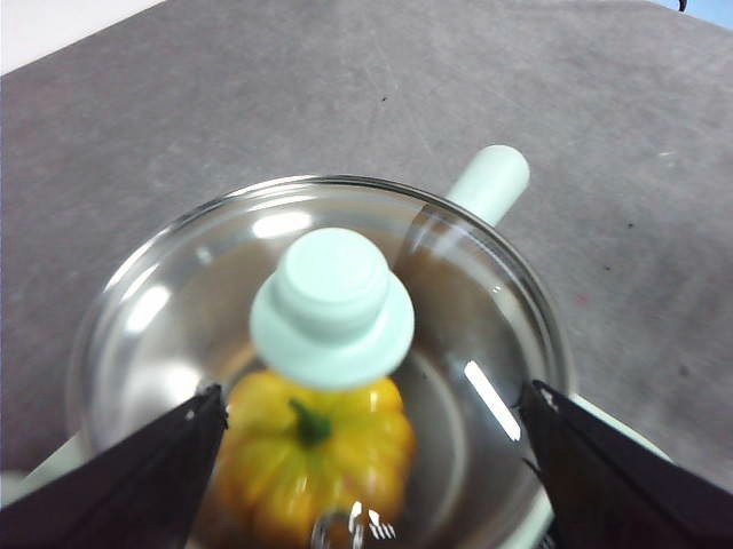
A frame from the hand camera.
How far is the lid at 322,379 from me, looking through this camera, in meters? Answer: About 0.149 m.
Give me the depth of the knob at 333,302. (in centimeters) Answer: About 13.7 cm.
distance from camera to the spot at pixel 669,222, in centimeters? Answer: About 41.5 cm.
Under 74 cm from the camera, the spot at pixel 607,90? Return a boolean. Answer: True
